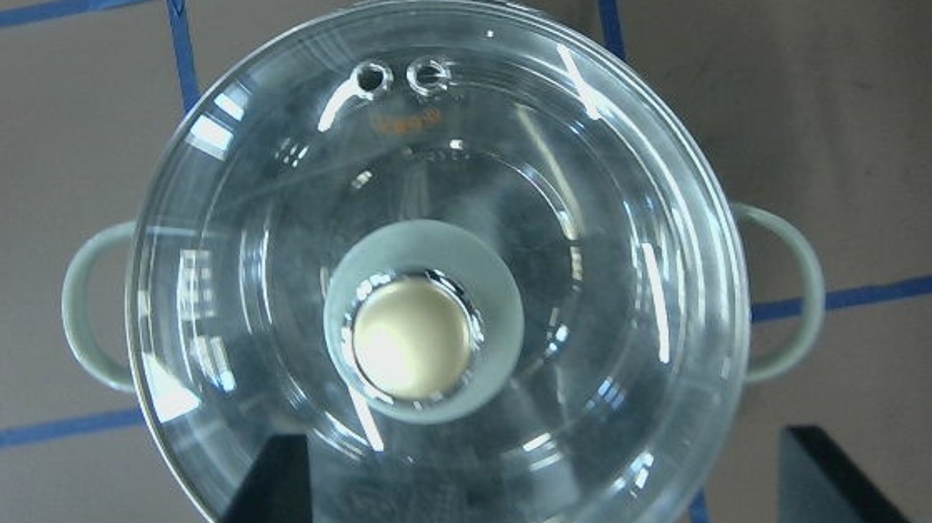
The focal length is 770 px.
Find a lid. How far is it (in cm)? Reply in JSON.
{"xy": [437, 249], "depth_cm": 25.7}
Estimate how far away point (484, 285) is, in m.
0.258
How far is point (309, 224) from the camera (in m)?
0.354
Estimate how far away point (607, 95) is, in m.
0.304
